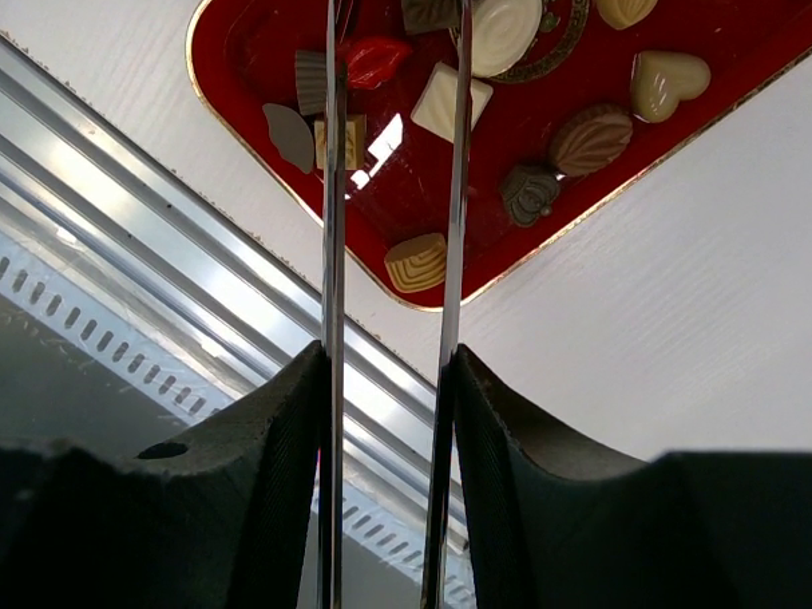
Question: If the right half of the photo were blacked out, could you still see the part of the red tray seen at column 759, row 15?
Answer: no

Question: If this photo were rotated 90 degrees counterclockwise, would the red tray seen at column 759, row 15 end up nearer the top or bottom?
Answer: top

